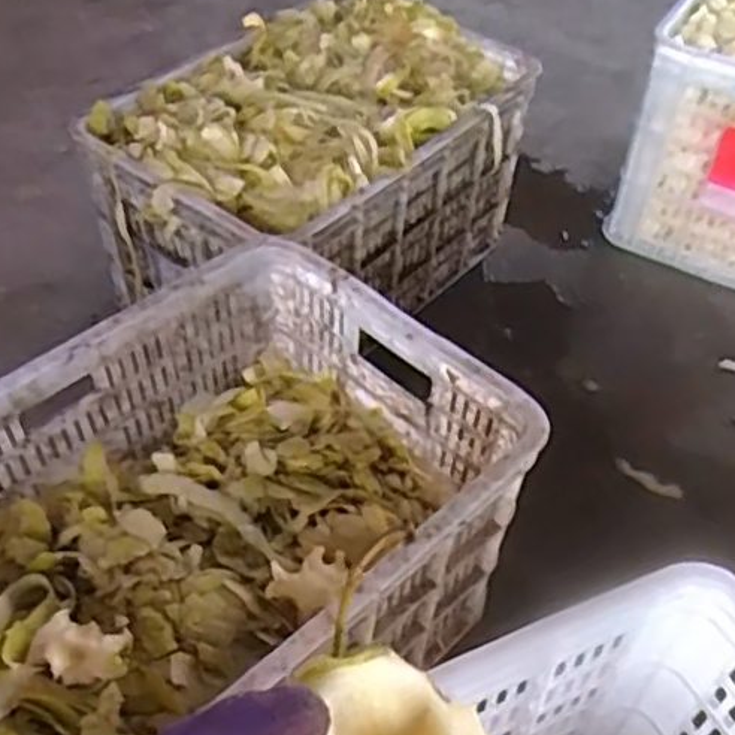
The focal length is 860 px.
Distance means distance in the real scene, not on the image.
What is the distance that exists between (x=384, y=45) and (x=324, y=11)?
102 mm

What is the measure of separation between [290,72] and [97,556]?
2.251 ft

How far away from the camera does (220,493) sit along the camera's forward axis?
2.613 feet

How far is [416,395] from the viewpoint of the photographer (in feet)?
2.630

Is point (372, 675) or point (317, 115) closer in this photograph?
point (372, 675)

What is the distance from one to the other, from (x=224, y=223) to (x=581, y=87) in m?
1.022

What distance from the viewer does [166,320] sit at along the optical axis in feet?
2.609

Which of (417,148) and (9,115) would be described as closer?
(417,148)

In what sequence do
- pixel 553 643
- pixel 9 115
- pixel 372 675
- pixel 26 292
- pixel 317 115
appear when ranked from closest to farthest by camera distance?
pixel 372 675 → pixel 553 643 → pixel 317 115 → pixel 26 292 → pixel 9 115

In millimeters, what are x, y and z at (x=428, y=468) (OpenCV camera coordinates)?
(59, 100, 839)

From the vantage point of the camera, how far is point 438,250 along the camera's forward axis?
1190 mm

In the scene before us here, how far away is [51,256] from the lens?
48.09 inches

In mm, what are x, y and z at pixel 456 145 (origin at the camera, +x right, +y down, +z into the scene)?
(105, -262, 1071)

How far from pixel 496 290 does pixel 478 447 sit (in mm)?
515

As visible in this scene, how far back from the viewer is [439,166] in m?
1.060

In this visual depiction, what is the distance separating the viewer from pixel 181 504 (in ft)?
2.614

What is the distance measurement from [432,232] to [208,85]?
0.332 meters

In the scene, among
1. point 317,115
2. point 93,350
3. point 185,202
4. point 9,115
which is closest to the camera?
point 93,350

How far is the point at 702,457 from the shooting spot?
105.7 cm

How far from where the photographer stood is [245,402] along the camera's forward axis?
89.4 cm

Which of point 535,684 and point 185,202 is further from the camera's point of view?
point 185,202

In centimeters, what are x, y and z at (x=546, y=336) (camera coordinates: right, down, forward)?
(24.4, -3.9, 120.1)
